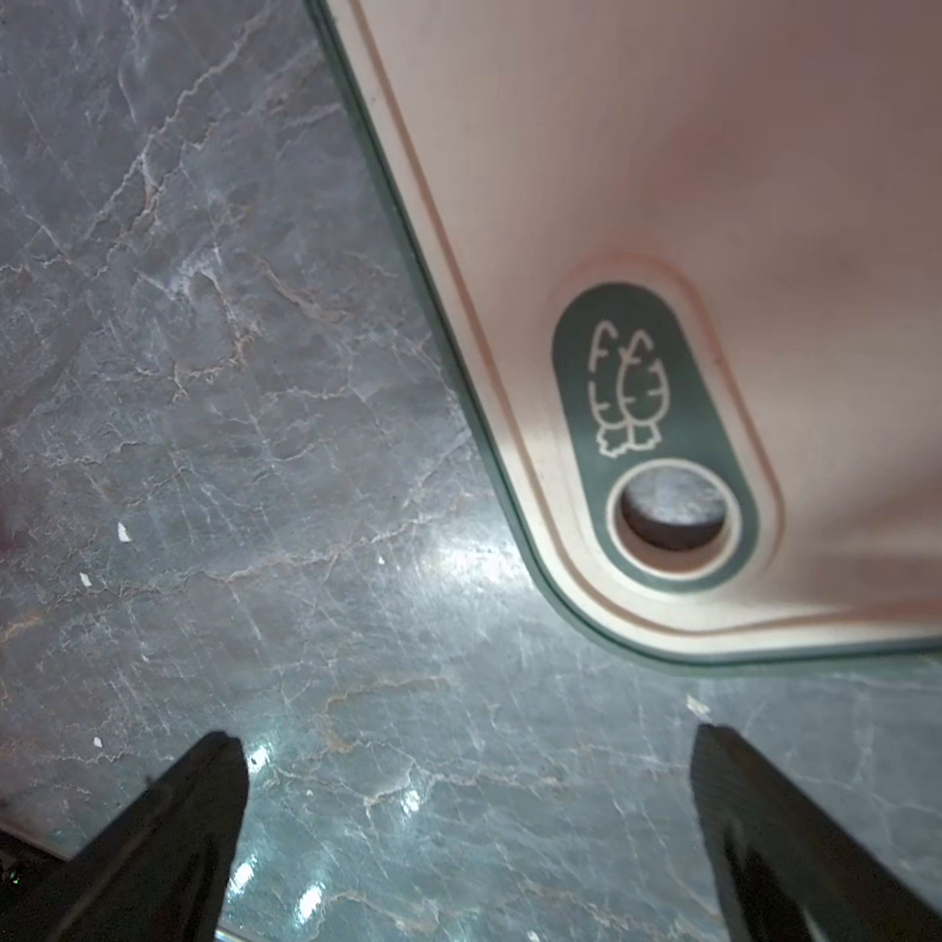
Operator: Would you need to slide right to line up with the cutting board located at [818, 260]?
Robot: yes
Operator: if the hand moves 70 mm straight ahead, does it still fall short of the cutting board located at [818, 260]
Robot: no
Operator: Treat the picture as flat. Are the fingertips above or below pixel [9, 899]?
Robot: above
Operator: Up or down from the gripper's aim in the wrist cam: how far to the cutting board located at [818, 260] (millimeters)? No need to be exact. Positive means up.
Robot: 77
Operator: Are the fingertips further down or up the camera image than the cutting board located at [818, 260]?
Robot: down
